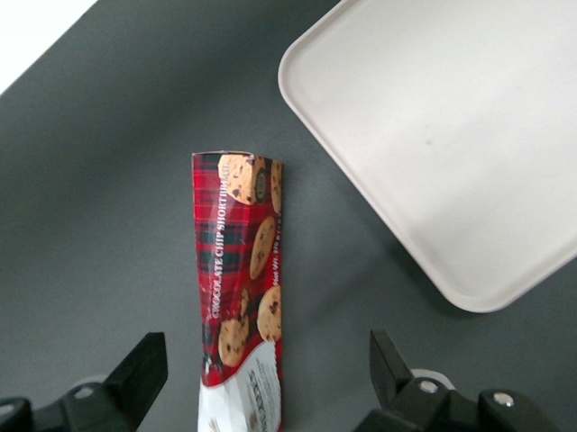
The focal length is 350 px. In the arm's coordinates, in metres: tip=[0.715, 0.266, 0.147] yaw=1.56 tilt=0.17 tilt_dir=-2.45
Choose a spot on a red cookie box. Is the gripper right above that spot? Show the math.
Red cookie box: pixel (239, 288)
Where the gripper would land: (294, 277)
Error right in the image ≈ -0.027 m
Error up in the image ≈ 0.008 m, after correcting for the viewing angle (in raw pixels, the point is below the landing spot)
Image right, in the arm's axes = (cos(yaw), sin(yaw)) = (cos(1.56), sin(1.56)) = (0.011, 1.000)
Image up, in the arm's axes = (-sin(yaw), cos(yaw)) = (-1.000, 0.011)
Move = error right × image right + error up × image up = -0.027 × (0.011, 1.000) + 0.008 × (-1.000, 0.011) = (-0.008, -0.027) m
Target = tip + move = (0.715, 0.266) + (-0.008, -0.027) = (0.707, 0.239) m
Distance to move = √((-0.008)² + (-0.027)²) = 0.028 m
Lined up (within 0.02 m)? 0.028 ≥ 0.02, so no
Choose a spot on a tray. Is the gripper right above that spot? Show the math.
Tray: pixel (451, 144)
Where the gripper would land: (294, 277)
Error right in the image ≈ 0.127 m
Error up in the image ≈ 0.108 m
Image right, in the arm's axes = (cos(yaw), sin(yaw)) = (cos(1.56), sin(1.56)) = (0.011, 1.000)
Image up, in the arm's axes = (-sin(yaw), cos(yaw)) = (-1.000, 0.011)
Move = error right × image right + error up × image up = 0.127 × (0.011, 1.000) + 0.108 × (-1.000, 0.011) = (-0.107, 0.128) m
Target = tip + move = (0.715, 0.266) + (-0.107, 0.128) = (0.608, 0.394) m
Distance to move = √((-0.107)² + 0.128²) = 0.167 m
Lined up (within 0.02 m)? 0.167 ≥ 0.02, so no
